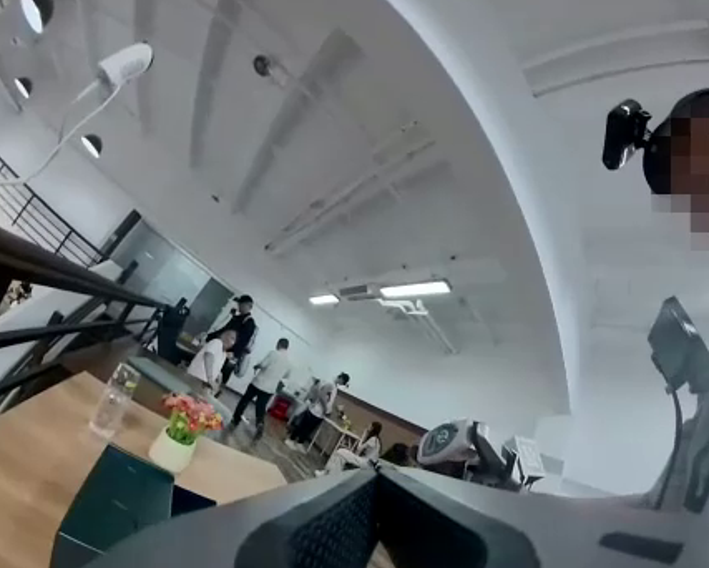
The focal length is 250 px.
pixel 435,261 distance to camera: 343.4 centimeters.
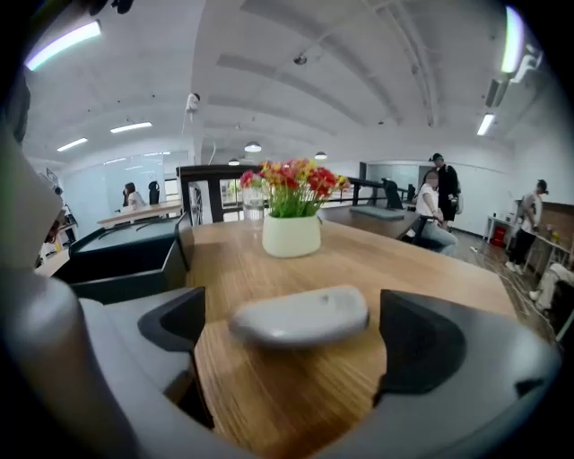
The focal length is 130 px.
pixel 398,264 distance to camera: 22.2 centimeters.
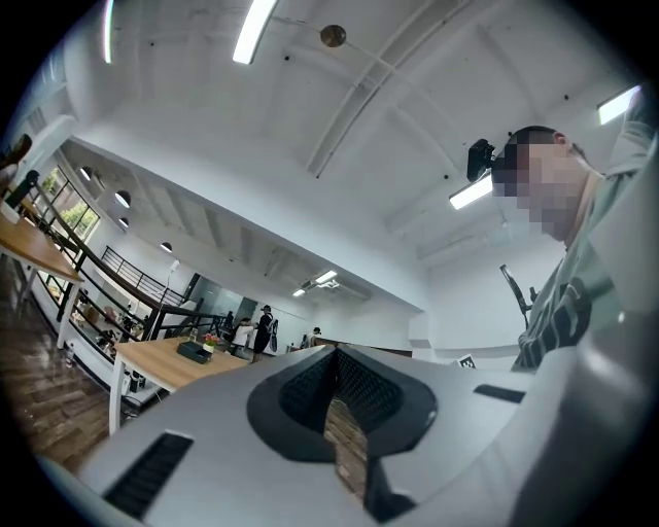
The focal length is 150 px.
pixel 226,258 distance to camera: 633.4 centimeters.
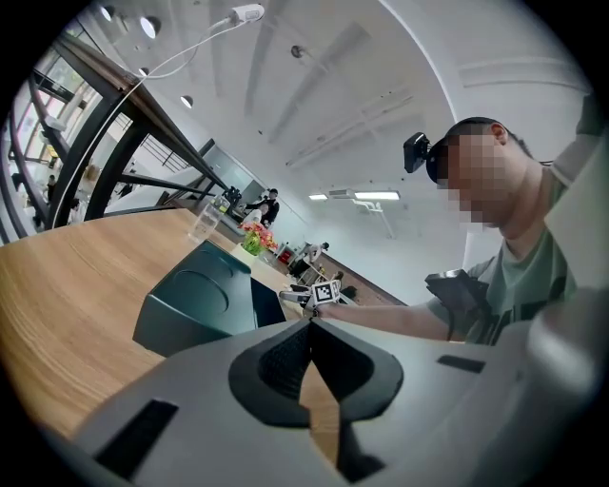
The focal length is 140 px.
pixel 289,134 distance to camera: 383.4 centimeters.
